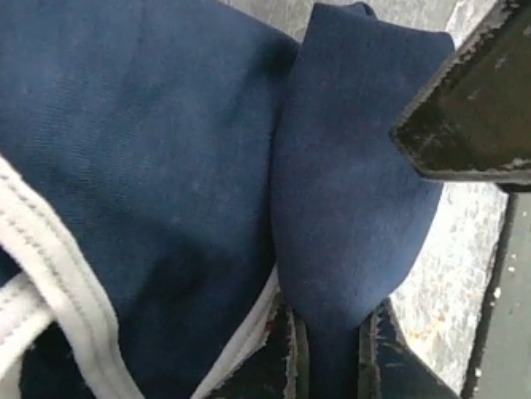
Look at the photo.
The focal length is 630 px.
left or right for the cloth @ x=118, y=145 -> Left.
